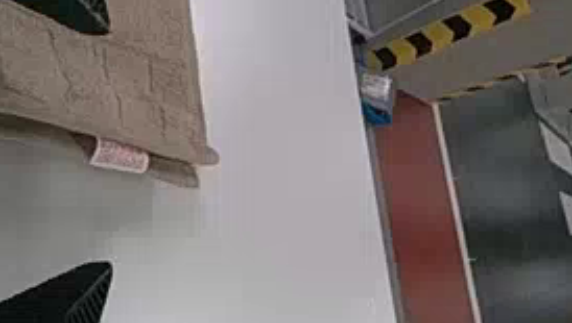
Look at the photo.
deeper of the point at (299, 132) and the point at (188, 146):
the point at (299, 132)
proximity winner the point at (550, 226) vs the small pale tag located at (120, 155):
the small pale tag located at (120, 155)
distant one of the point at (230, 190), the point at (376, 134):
the point at (376, 134)
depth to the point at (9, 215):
8.2 inches
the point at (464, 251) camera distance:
111.7 inches
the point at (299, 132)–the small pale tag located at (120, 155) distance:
7.0 inches
